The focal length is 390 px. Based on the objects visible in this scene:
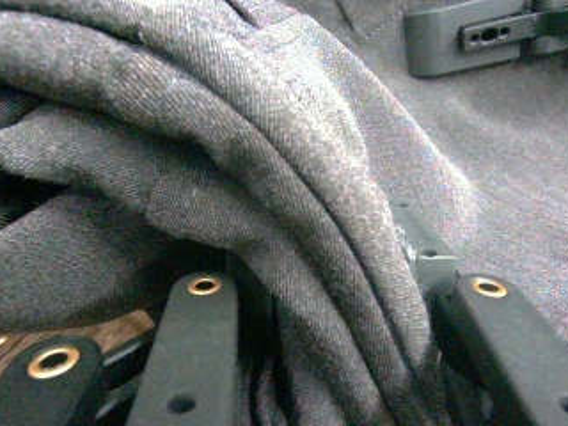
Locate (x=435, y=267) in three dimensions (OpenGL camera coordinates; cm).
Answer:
(3.3, -1.2, -8.2)

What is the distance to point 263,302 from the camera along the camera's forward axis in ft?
0.249

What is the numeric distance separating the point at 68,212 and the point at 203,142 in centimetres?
3.1

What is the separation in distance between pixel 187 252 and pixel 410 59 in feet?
0.381

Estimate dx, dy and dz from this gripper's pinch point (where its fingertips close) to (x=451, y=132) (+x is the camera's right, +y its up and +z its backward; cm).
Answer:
(5.3, 3.8, -3.3)

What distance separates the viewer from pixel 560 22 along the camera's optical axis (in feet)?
0.422

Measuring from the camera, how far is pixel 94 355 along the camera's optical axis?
6.2 cm

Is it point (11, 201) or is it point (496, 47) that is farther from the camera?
point (496, 47)

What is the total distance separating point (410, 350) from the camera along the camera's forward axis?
6.9 centimetres

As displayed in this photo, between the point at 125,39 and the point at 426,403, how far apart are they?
0.274ft

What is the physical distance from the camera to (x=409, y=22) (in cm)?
14.2

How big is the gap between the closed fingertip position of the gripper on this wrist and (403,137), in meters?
0.040

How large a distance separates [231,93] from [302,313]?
3.9cm

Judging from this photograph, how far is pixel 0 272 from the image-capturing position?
70mm

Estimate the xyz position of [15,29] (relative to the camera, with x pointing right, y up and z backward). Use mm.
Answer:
(-43, 30, -62)

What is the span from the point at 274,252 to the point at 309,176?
1.5 cm

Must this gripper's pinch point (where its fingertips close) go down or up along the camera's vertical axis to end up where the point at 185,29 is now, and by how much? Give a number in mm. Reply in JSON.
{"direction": "up", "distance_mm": 38}

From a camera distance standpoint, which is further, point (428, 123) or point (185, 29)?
point (428, 123)

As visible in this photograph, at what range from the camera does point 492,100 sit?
0.155 metres

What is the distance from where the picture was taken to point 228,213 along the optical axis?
68 millimetres

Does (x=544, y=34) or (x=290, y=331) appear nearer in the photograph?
(x=290, y=331)

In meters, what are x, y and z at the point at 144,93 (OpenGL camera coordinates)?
(-0.023, 0.019, -0.062)

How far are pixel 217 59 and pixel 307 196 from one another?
27mm

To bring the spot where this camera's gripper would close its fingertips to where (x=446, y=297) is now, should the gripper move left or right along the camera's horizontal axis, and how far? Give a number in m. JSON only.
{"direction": "right", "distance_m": 0.023}

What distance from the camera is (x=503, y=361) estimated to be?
0.055m
